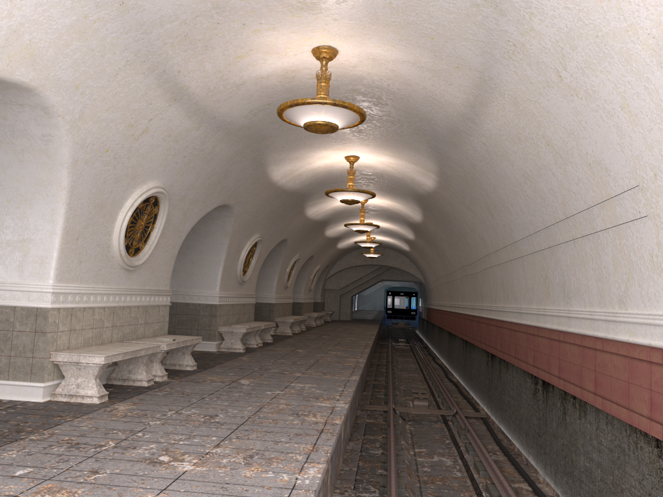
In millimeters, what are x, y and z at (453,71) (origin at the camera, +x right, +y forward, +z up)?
(1288, 6058, 1868)

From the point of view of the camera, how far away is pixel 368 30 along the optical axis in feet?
19.3

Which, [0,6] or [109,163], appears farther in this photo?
[109,163]

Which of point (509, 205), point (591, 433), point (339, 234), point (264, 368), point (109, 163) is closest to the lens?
point (591, 433)

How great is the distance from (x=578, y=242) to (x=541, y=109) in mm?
1518

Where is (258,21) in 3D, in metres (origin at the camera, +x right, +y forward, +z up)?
(-0.73, 5.73, 2.27)

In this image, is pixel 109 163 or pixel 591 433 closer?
pixel 591 433

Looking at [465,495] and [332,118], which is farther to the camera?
[465,495]

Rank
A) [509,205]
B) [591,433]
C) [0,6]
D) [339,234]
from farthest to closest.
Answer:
[339,234] > [509,205] > [591,433] > [0,6]

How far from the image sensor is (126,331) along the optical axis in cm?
784

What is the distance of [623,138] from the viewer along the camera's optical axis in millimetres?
4308

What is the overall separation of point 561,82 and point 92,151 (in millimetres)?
4604

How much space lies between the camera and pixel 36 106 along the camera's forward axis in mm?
5161

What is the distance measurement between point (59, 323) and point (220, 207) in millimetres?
5033

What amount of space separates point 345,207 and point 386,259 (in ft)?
44.1

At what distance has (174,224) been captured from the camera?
892 cm

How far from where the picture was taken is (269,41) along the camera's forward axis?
20.3 ft

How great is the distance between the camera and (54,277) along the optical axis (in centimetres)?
612

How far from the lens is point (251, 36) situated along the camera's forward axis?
19.7 feet

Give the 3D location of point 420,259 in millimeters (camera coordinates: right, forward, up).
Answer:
(3918, 25271, -499)

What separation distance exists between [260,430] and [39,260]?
9.98ft

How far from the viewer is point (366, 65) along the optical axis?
22.3 ft

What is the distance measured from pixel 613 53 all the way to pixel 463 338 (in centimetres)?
1238
